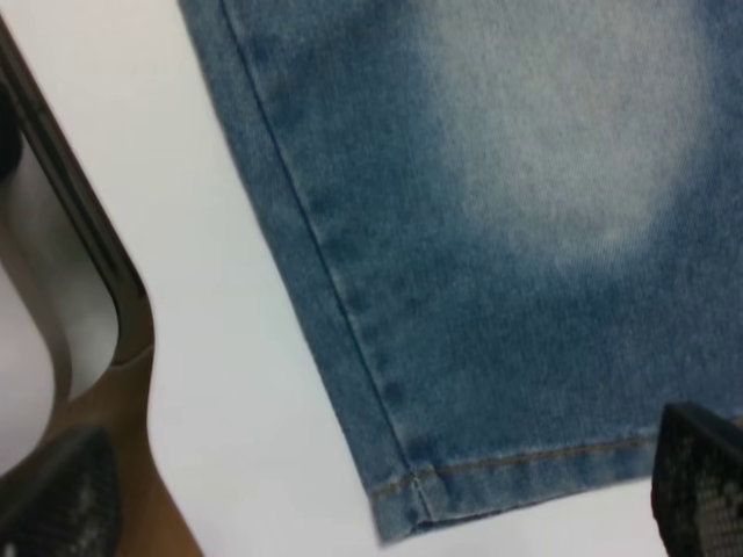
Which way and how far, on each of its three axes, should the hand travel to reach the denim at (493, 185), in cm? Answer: right 4.2, up 1.2, forward 13.3
